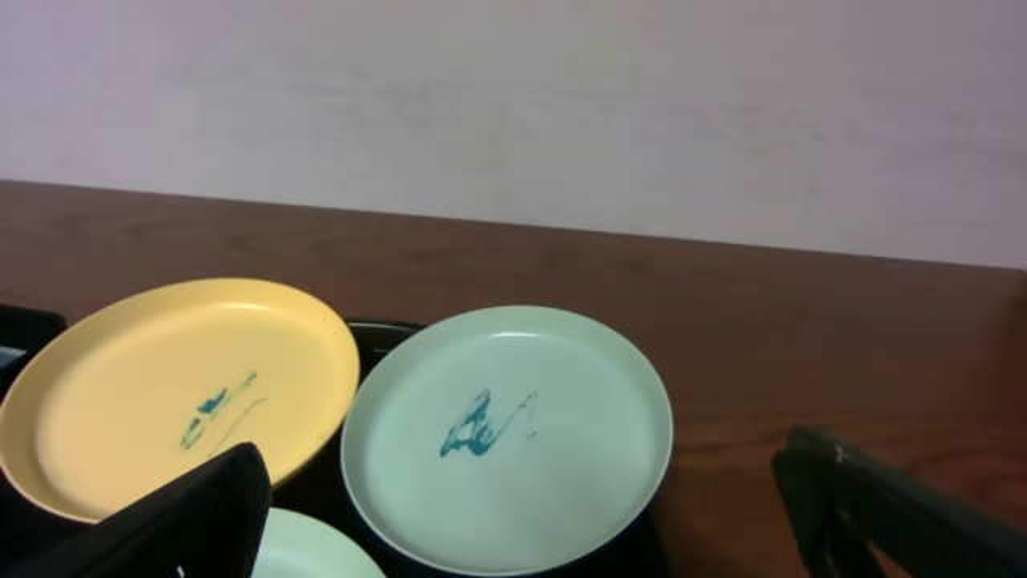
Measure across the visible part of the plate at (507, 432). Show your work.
Physical span ~ 19.0 cm
Opposite edges: (342, 441), (671, 441)
Span in the image = 671 - 342 = 329 px
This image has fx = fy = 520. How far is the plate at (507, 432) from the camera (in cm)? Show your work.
Distance = focal length * physical span / span in the image = 520 * 19.0 / 329 = 30.0 cm
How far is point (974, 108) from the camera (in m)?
0.45
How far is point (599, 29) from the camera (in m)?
0.46
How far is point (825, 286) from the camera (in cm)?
50.9
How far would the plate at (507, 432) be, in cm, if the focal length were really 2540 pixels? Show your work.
Distance = focal length * physical span / span in the image = 2540 * 19.0 / 329 = 146.7 cm
